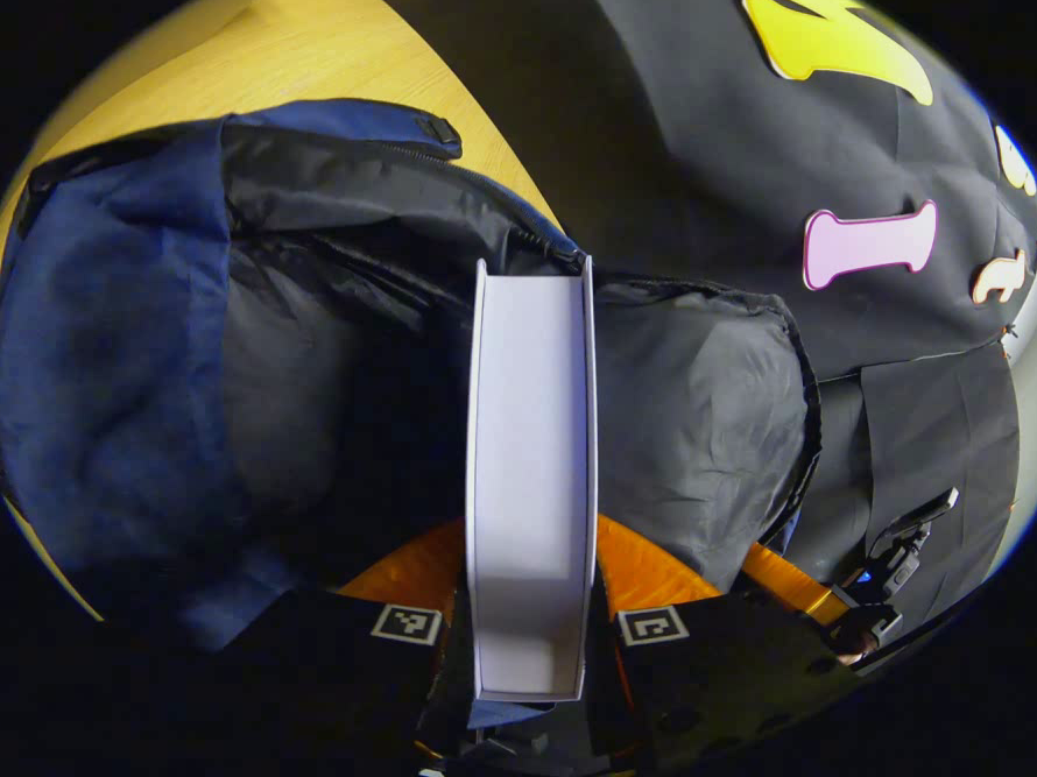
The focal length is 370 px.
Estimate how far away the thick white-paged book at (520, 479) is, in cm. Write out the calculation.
True size ≈ 3.7 cm
Edges: (467, 479), (595, 479)
Apparent size = 595 - 467 = 128 px
Distance = focal length × true size / apparent size = 370 × 3.7 / 128 = 10.7 cm
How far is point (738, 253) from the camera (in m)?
0.456
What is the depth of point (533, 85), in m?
0.285
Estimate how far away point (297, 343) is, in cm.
13.1
